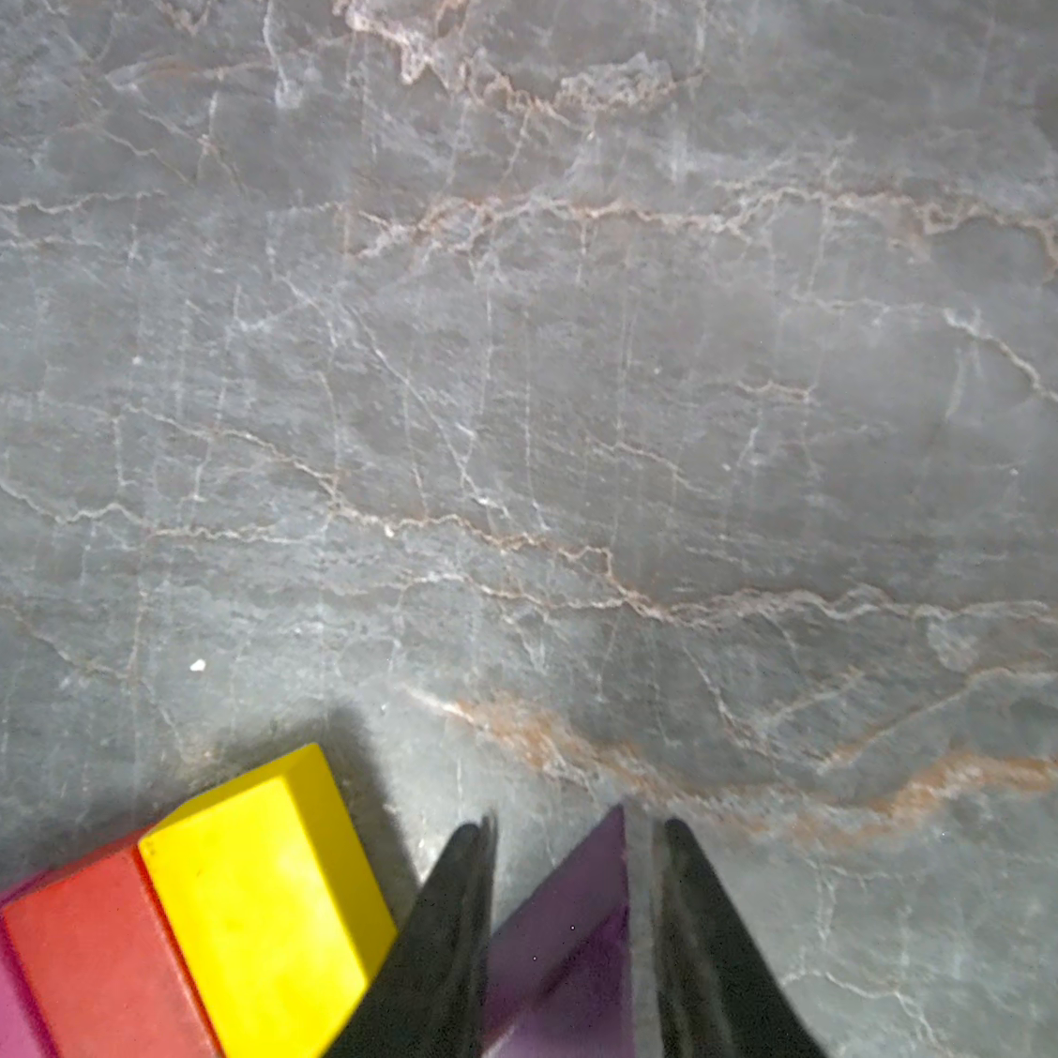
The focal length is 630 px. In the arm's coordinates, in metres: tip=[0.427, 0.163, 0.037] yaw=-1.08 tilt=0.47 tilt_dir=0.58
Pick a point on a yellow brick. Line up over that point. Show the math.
Yellow brick: at (264, 896)
Going straight down, the gripper lands at: (581, 774)
Gap right in the image ~ -0.055 m
Gap up in the image ~ -0.016 m
Image right, in the arm's axes = (cos(yaw), sin(yaw)) = (cos(-1.08), sin(-1.08)) = (0.471, -0.882)
Image up, in the arm's axes = (-sin(yaw), cos(yaw)) = (0.882, 0.471)
Move = gap right * image right + gap up * image up = -0.055 * (0.471, -0.882) + (-0.016) * (0.882, 0.471) = (-0.040, 0.041) m
Target = tip + move = (0.427, 0.163) + (-0.040, 0.041) = (0.387, 0.204) m
Distance to move = sqrt((-0.040)**2 + 0.041**2) = 0.057 m
Lined up to begin with (within 0.02 m)? 0.057 >= 0.02, so no
